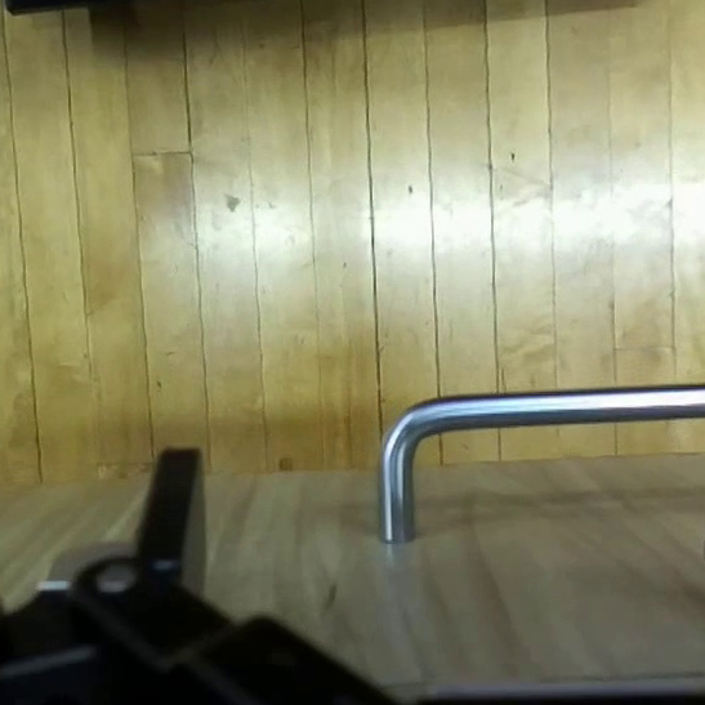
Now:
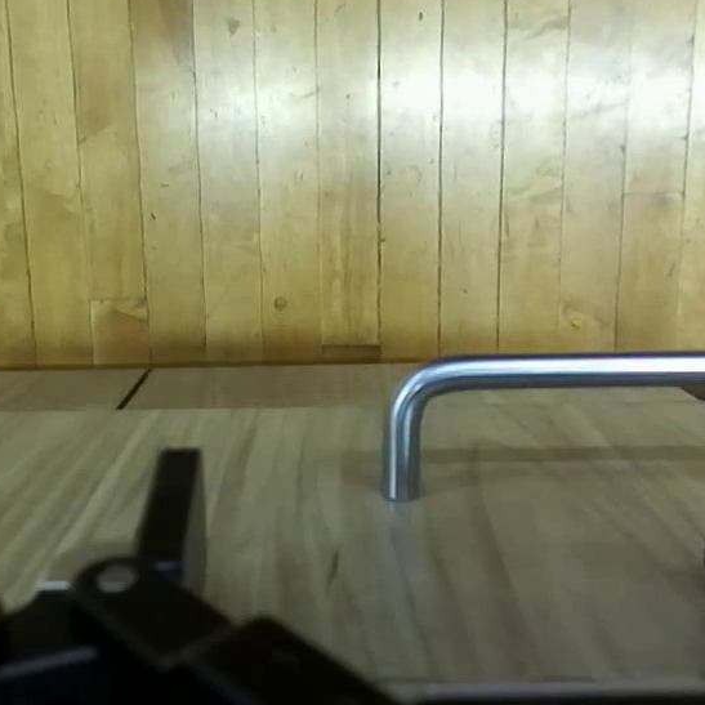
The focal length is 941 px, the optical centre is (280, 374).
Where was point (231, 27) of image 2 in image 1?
[230, 204]
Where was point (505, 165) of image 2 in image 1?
[498, 325]
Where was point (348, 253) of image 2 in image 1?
[350, 413]
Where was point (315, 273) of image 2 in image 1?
[318, 434]
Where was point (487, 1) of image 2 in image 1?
[473, 174]
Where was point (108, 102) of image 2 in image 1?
[115, 277]
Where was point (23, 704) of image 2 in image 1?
on the gripper
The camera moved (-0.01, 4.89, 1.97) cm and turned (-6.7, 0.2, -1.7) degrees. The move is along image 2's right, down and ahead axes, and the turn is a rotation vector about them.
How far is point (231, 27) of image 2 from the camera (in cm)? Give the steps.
Match in image 1: (230, 204)
Lens distortion: small
Corrected for the turn = (230, 204) rotated by (6.7, -0.2, 1.7) degrees = (232, 86)
Disparity in y = 86 − 27 = 59 px
Pixels from centre = 86 − 374 = -288 px
Depth = (focal length × move down − pixels from centre × move ahead) / disparity = (941 × 4.89 − (-288) × 1.97) / 59 = (4601.49 − (-567.36)) / 59 = 5168.85 / 59 = 87.6 cm
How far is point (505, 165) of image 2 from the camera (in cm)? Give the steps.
Match in image 1: (498, 325)
Lens distortion: small
Corrected for the turn = (498, 325) rotated by (6.7, -0.2, 1.7) degrees = (500, 220)
Disparity in y = 220 − 165 = 55 px
Pixels from centre = 220 − 374 = -154 px
Depth = (focal length × move down − pixels from centre × move ahead) / disparity = (941 × 4.89 − (-154) × 1.97) / 55 = (4601.49 − (-303.38)) / 55 = 4904.87 / 55 = 89.2 cm
